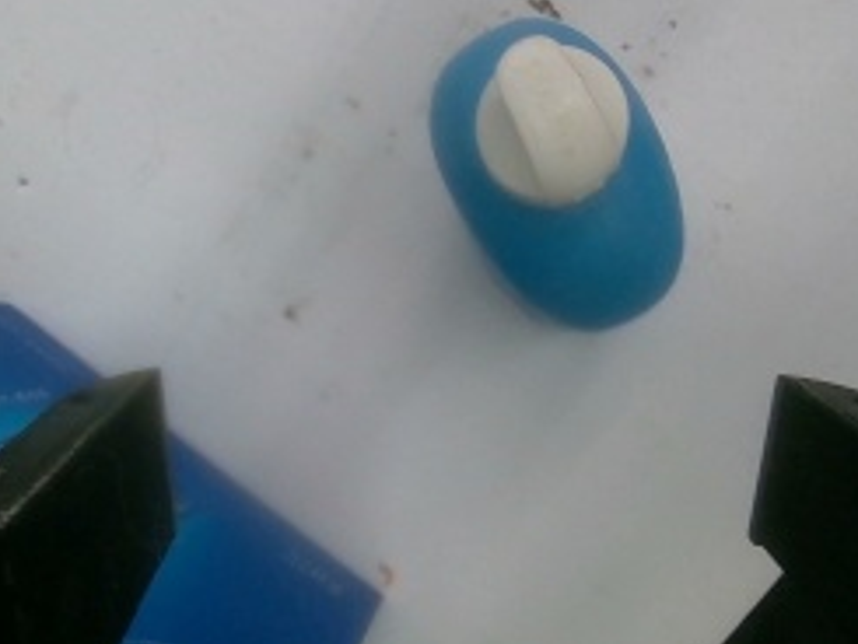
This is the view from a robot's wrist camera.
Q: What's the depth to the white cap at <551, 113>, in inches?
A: 6.1in.
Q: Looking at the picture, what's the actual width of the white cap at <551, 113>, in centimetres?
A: 3.0cm.
